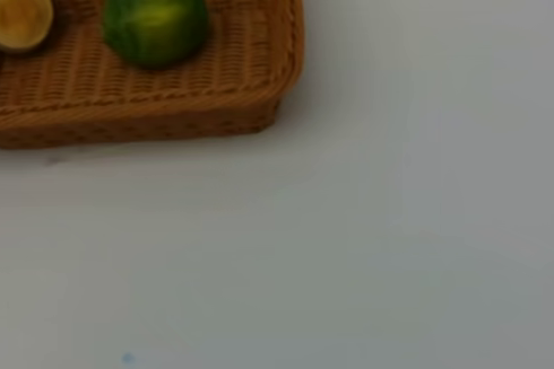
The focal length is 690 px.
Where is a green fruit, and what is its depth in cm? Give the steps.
Location: (153, 32)
Endpoints: (104, 33), (207, 33)
Span in the image = 207 − 104 = 103 px
Actual span ≈ 8.0 cm
Depth = focal length × actual span / span in the image = 690 × 8.0 / 103 = 53.6 cm
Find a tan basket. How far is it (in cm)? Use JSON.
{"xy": [9, 90], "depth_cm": 56.9}
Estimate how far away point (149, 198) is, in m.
0.505
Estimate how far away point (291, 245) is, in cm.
47.0
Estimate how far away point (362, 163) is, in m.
0.500
